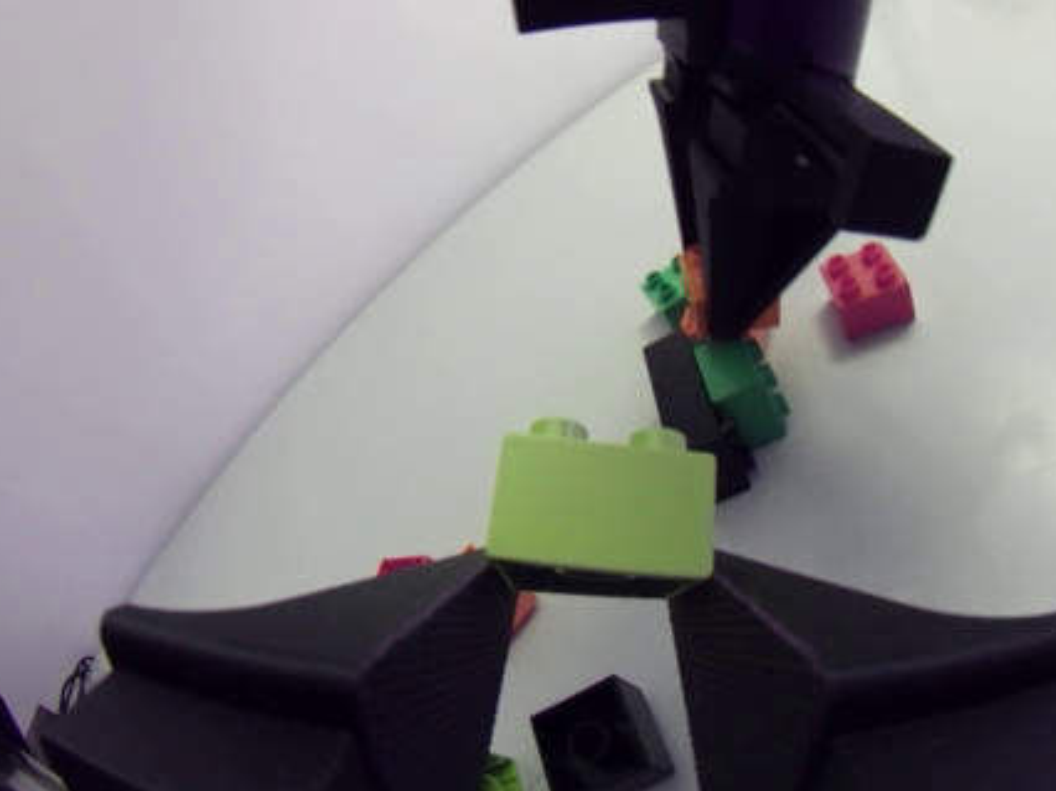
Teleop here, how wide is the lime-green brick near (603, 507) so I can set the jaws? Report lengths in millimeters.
19
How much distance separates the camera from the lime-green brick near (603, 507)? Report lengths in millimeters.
81
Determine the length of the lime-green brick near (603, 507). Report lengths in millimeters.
33
